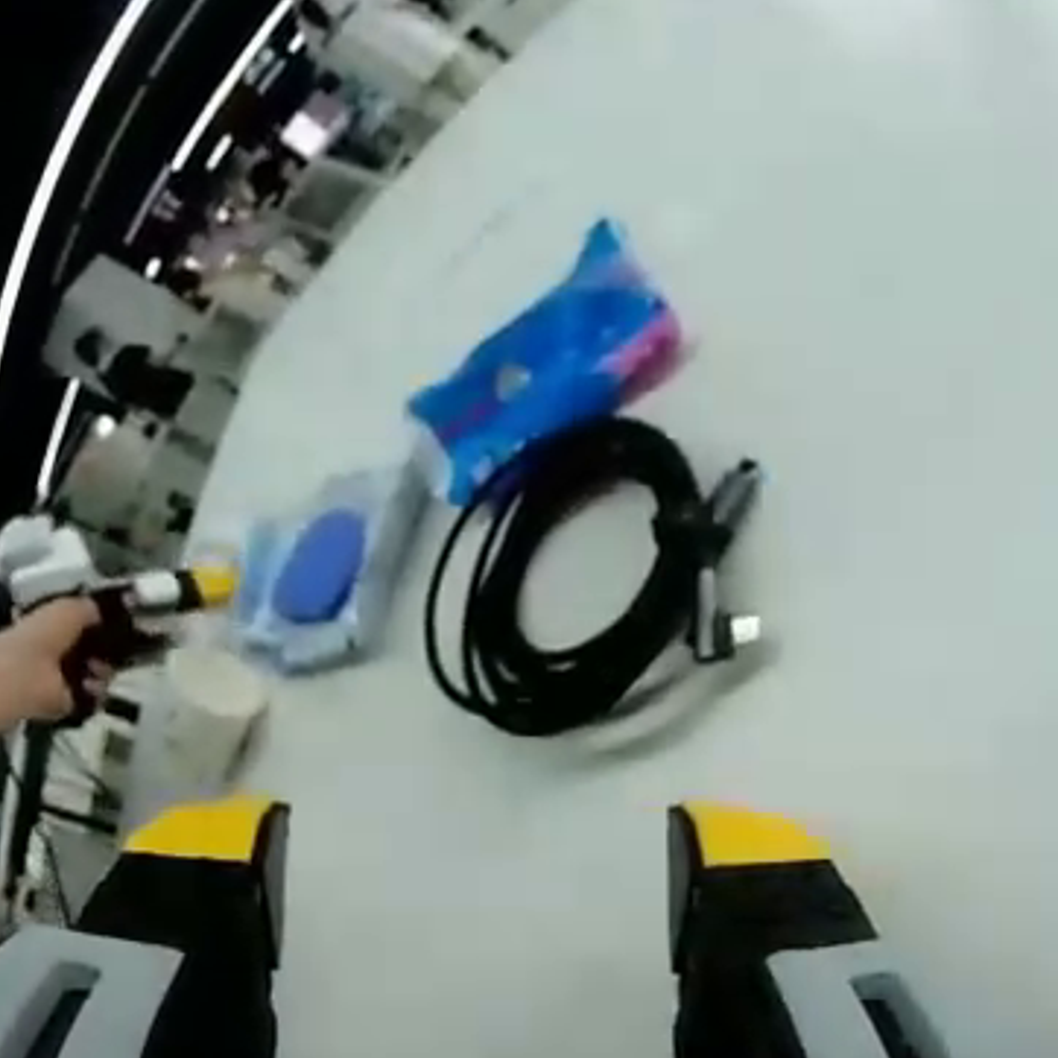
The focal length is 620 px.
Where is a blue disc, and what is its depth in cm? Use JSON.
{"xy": [320, 574], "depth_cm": 36.2}
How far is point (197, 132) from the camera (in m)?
4.246
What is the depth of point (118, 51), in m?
2.687
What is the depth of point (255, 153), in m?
2.856
